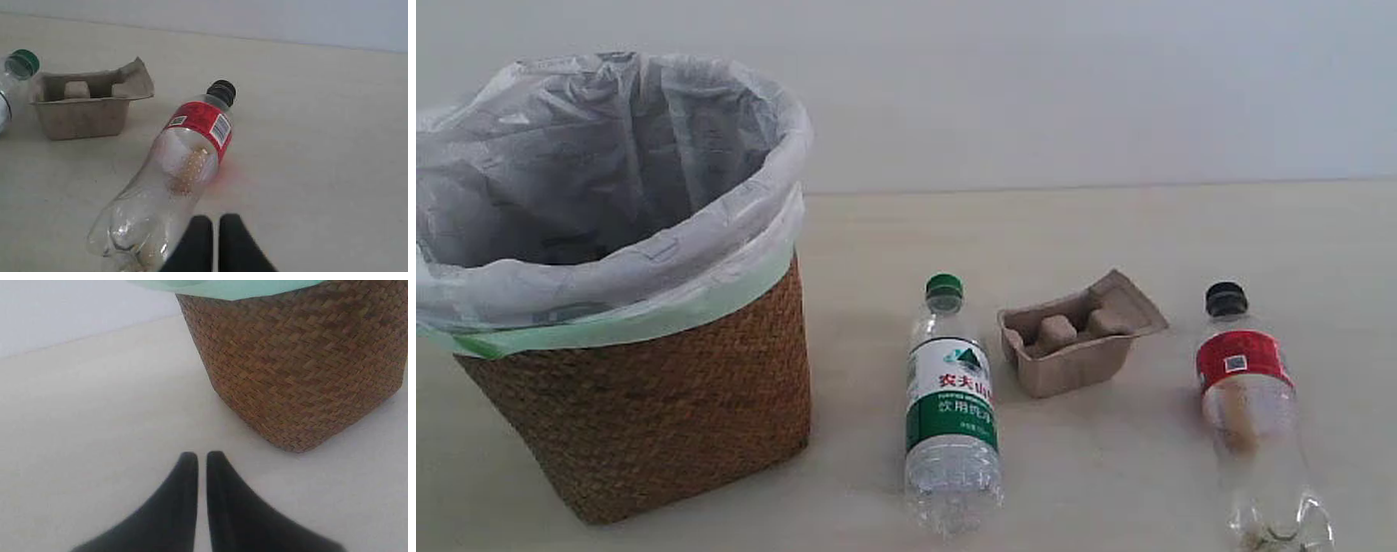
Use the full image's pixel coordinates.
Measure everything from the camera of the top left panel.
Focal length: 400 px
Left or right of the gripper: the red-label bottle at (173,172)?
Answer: left
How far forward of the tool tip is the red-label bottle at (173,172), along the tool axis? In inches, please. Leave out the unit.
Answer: 7.7
